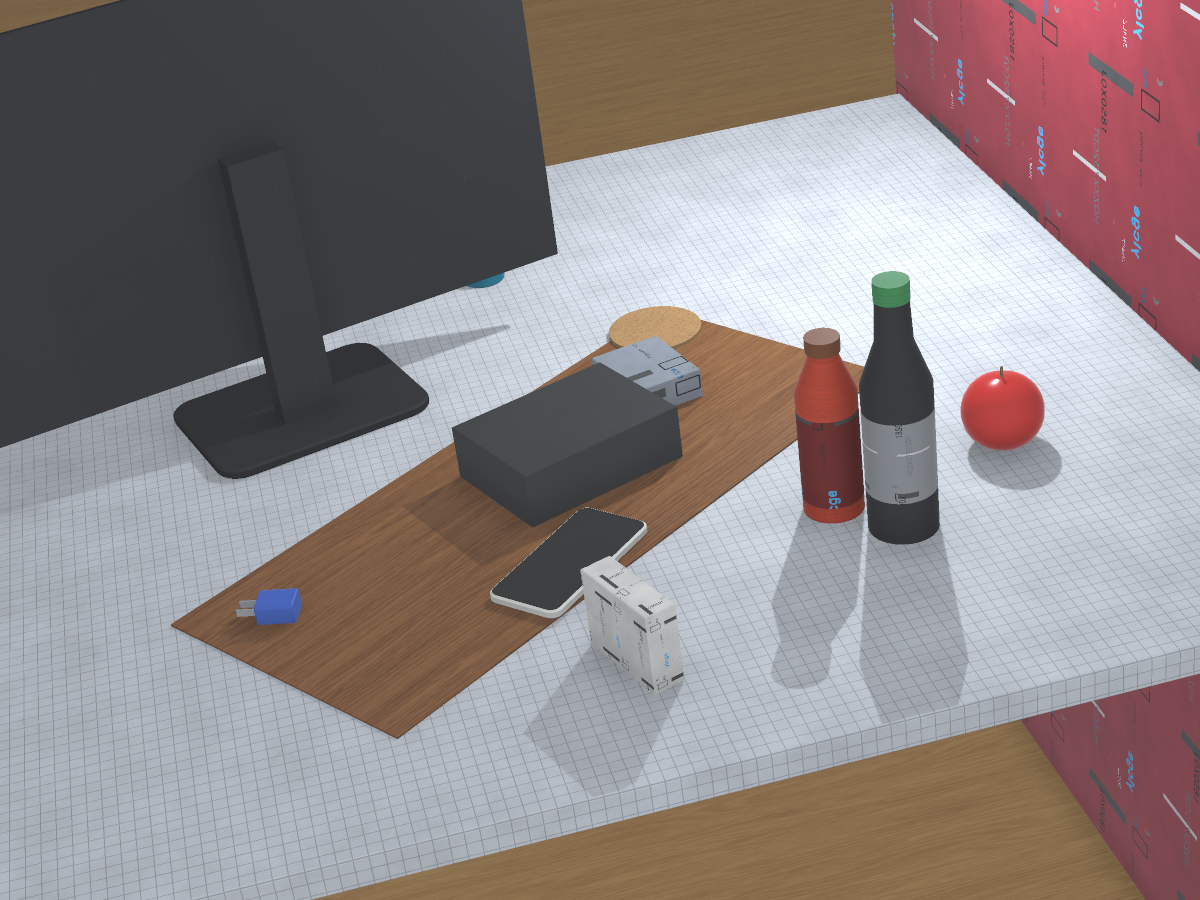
**Question:** Looking at this photo, what's the depth of pixel <821, 144>?
**Answer:** 8.2 ft.

**Question:** Looking at this photo, what's the depth of the coaster located at <657, 324>?
**Answer:** 7.0 ft.

**Question:** Looking at this photo, what's the depth of the monitor located at <253, 206>?
**Answer:** 6.4 ft.

